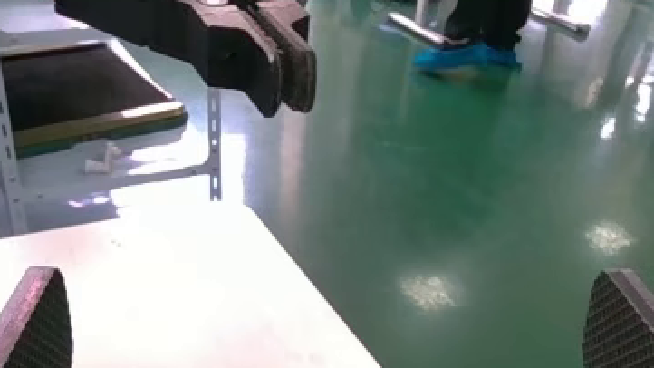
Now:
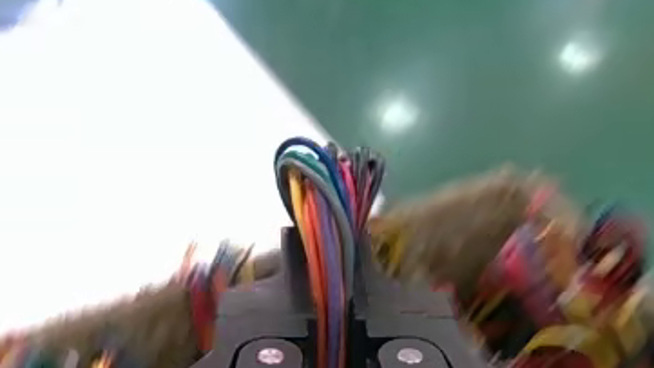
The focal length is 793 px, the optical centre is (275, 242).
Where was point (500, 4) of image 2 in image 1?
[531, 193]
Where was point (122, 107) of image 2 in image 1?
[170, 307]
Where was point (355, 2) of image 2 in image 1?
[391, 189]
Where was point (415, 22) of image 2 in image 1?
[449, 209]
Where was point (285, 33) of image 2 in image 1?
[323, 217]
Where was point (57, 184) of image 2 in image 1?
out of view
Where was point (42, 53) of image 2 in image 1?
[99, 252]
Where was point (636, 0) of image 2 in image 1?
out of view
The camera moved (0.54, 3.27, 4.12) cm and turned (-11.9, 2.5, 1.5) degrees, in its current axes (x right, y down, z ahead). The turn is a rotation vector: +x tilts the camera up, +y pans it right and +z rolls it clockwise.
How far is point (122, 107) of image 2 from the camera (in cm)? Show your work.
In image 1: (170, 307)
Lens distortion: small
Without the rotation = (170, 307) rotated by (11.9, -2.5, -1.5) degrees = (134, 145)
Parallax in y = 145 − 107 = 38 px
Pixels from centre = 145 − 242 = -97 px
Depth = (focal length × move down − pixels from centre × move ahead) ÷ parallax = (793 × 3.27 − (-97) × 4.12) ÷ 38 = (2593.11 − (-399.64)) ÷ 38 = 2992.75 ÷ 38 = 78.8 cm
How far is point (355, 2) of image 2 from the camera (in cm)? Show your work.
In image 1: (391, 189)
Lens distortion: small
Without the rotation = (391, 189) rotated by (11.9, -2.5, -1.5) degrees = (356, 17)
Parallax in y = 17 − 2 = 15 px
Pixels from centre = 17 − 242 = -225 px
Depth = (focal length × move down − pixels from centre × move ahead) ÷ parallax = (793 × 3.27 − (-225) × 4.12) ÷ 15 = (2593.11 − (-927)) ÷ 15 = 3520.11 ÷ 15 = 234.7 cm
